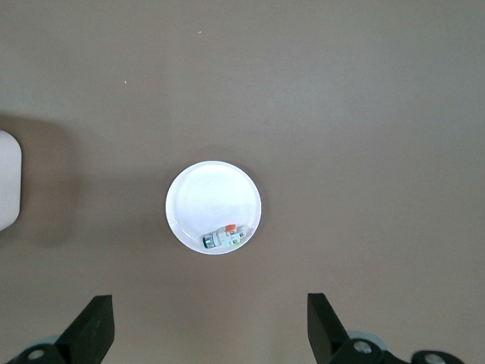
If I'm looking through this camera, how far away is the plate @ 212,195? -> Somewhere near 64.9 centimeters.
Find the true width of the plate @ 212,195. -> 18.4 centimeters or so.
